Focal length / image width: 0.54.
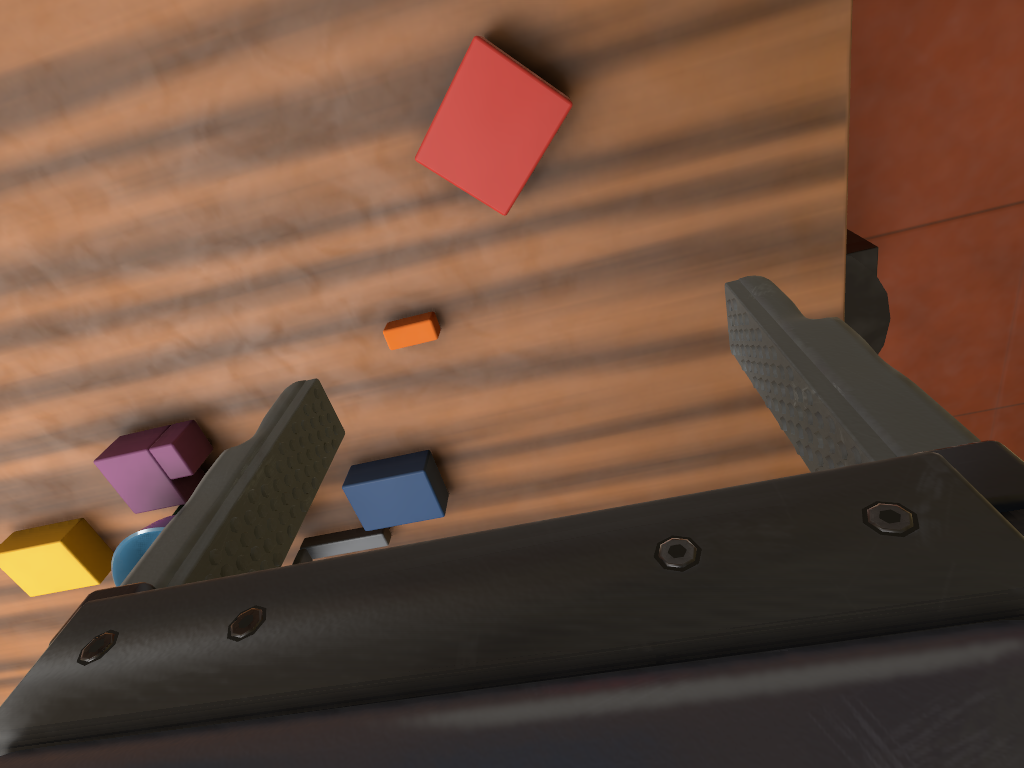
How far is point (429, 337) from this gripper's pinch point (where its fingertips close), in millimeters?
241

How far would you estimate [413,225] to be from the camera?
1.200 feet

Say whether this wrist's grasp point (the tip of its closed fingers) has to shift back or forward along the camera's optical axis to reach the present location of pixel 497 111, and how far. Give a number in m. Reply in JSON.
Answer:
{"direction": "forward", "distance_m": 0.145}

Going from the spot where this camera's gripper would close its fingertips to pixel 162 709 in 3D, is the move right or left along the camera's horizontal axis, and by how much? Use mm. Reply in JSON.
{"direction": "left", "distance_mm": 39}

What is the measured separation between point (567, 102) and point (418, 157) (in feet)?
0.280

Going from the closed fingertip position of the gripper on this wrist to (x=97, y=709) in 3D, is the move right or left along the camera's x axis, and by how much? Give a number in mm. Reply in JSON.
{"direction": "left", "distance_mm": 47}

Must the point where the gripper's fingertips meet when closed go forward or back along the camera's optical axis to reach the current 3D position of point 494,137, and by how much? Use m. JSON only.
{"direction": "forward", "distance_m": 0.152}

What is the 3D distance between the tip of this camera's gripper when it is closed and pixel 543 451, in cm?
30.6

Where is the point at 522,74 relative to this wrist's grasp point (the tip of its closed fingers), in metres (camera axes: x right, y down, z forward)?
(0.004, -0.153, 0.136)

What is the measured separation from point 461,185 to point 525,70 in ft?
0.220

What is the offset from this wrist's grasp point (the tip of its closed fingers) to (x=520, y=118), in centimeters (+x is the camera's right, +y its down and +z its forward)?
(0.3, -13.6, 14.7)

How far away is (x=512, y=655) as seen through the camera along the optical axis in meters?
0.054

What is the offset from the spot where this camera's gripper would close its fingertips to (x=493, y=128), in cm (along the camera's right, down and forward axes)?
(-1.2, -13.2, 15.0)

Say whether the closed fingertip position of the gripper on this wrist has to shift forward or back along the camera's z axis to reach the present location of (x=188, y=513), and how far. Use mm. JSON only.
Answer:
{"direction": "back", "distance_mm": 40}

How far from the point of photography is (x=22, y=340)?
41.7cm

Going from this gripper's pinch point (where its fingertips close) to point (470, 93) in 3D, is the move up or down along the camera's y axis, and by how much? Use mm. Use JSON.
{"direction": "up", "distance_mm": 146}

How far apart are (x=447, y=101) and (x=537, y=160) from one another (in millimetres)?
56

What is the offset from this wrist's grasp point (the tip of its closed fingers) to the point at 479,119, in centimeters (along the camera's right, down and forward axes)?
(-1.9, -13.6, 14.8)

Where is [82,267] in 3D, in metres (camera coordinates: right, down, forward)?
(-0.292, -0.079, 0.387)

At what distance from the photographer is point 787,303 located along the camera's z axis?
12.4 centimetres
